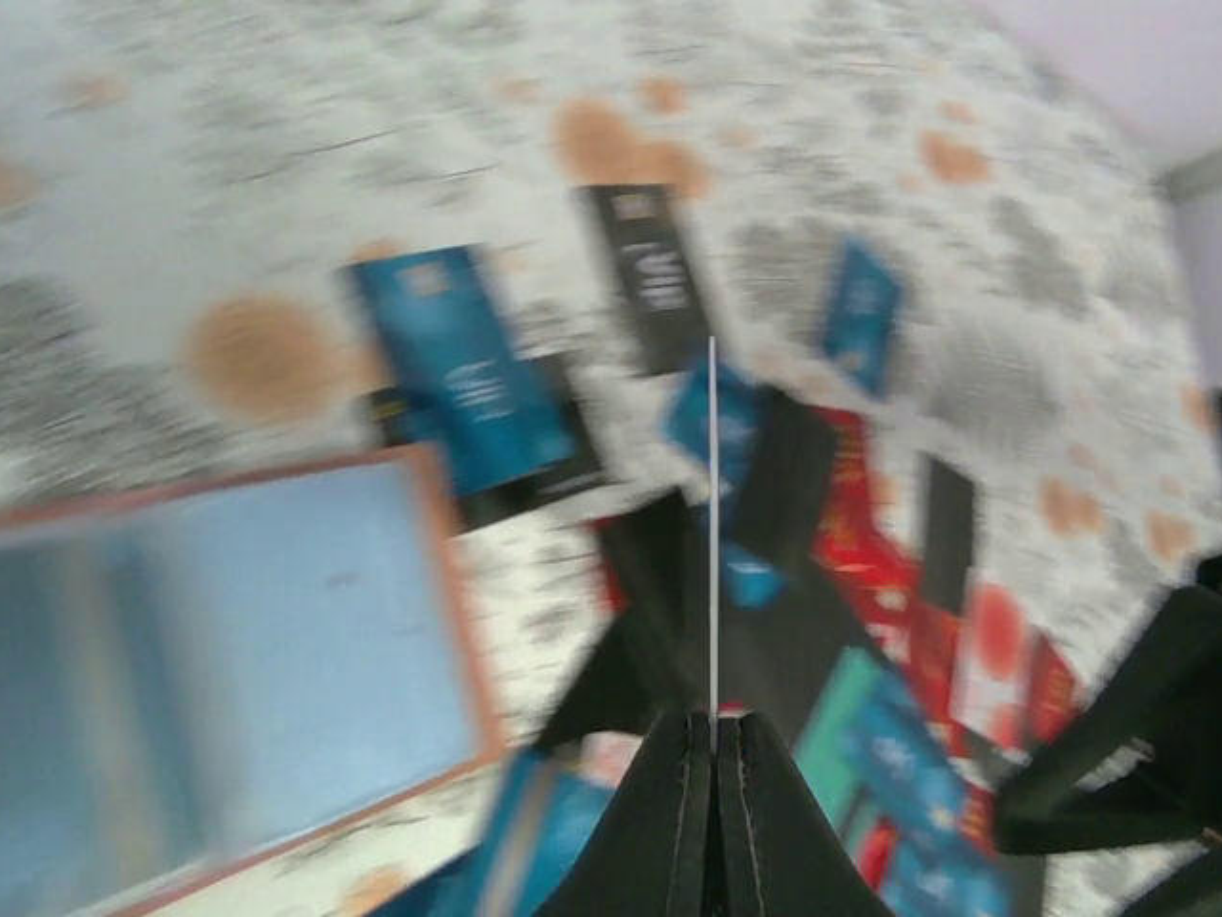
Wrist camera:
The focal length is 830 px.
To decrease the gap between the black card at pixel column 665, row 314 and the blue VIP card at pixel column 867, row 295 by moving only the black card at pixel column 665, row 314, do I sweep it right or left in the image?
A. right
B. left
A.

If you cut out the black card at pixel column 665, row 314 and the blue VIP card at pixel column 867, row 295 and pasted them in a row keeping their left-to-right order, which would be leftmost, the blue VIP card at pixel column 867, row 295 or the black card at pixel column 665, row 314?
A. the blue VIP card
B. the black card
B.

